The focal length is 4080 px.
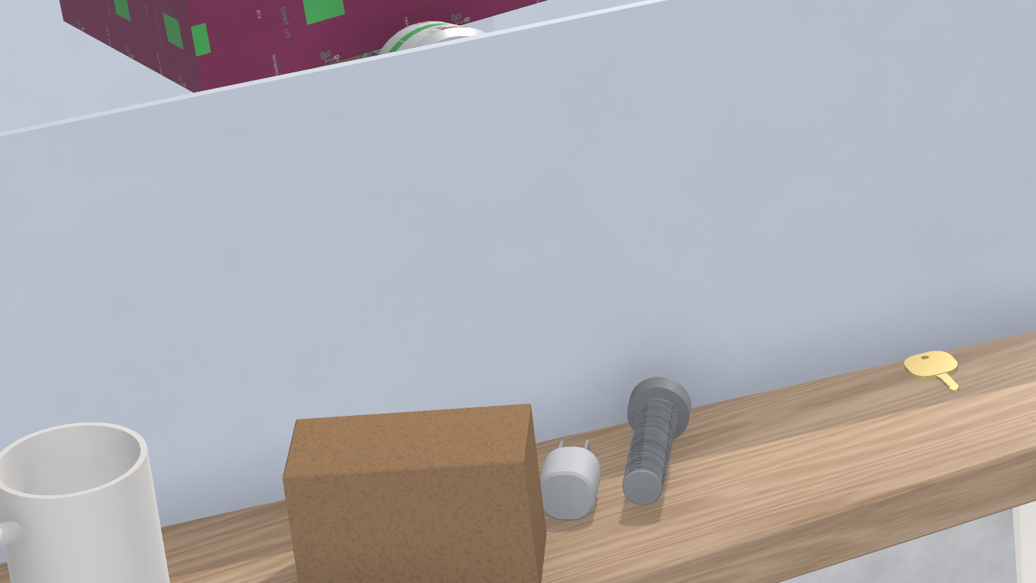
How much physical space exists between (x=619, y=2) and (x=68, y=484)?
62.2 centimetres

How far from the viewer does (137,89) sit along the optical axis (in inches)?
91.75

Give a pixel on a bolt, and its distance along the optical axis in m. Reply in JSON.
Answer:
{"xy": [653, 435], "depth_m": 1.976}

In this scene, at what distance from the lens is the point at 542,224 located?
198.7cm

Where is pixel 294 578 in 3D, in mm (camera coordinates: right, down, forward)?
(-106, 136, 1938)

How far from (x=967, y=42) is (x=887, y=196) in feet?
0.286

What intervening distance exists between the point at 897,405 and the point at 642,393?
12.9cm

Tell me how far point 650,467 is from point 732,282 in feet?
0.416

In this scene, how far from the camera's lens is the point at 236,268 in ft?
6.408

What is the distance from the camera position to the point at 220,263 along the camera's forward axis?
195.0 centimetres

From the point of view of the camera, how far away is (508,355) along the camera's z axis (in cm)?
201.1

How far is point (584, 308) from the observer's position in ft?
6.600

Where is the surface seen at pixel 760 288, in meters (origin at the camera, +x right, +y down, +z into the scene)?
(0.121, -0.002, 2.033)

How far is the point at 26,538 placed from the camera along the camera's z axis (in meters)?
1.833

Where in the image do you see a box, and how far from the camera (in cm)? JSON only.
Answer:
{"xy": [416, 497], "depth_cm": 187.8}

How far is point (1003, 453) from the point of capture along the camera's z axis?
6.472ft

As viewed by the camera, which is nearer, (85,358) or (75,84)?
(85,358)

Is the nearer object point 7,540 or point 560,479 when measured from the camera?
point 7,540

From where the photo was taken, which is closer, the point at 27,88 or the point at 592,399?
the point at 592,399
